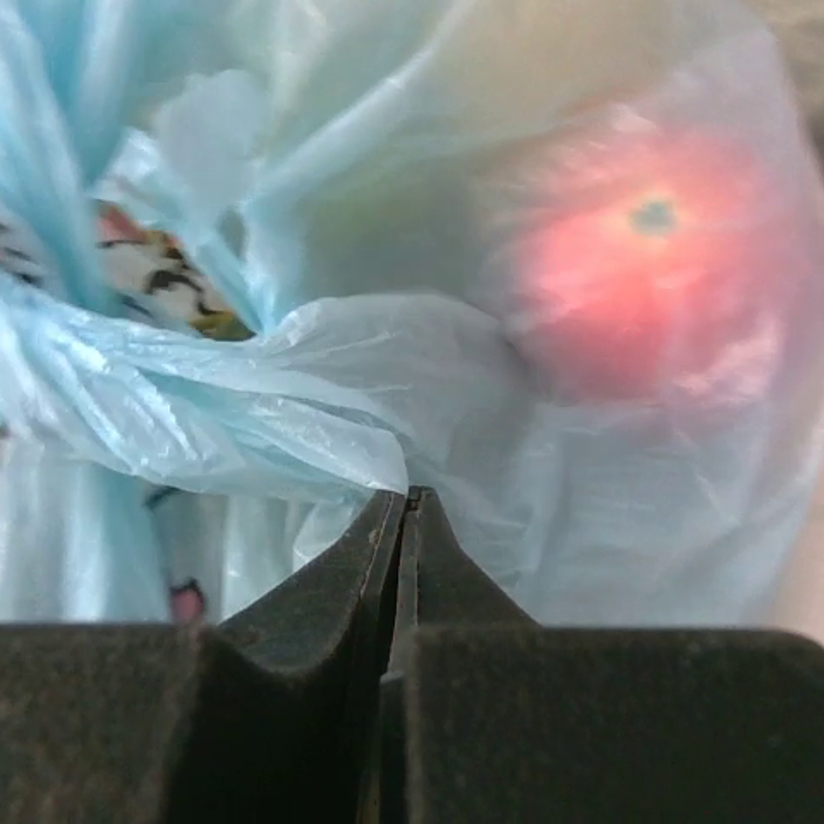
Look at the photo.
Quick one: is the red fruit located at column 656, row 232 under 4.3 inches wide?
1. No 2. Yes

2.

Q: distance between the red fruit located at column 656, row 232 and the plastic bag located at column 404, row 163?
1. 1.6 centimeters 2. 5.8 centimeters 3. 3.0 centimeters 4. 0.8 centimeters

2.

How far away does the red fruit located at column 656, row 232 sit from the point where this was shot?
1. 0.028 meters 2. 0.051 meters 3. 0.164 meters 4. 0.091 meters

3.

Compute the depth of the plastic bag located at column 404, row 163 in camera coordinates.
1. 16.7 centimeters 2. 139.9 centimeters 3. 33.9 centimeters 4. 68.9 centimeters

1.

